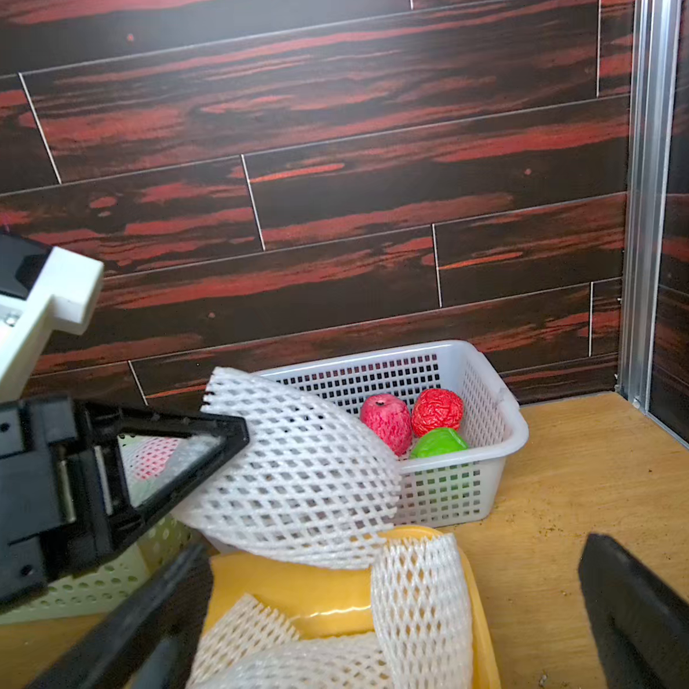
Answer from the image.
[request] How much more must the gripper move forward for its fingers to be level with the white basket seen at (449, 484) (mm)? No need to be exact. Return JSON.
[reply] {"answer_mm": 200}
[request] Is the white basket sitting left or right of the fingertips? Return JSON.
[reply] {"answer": "right"}
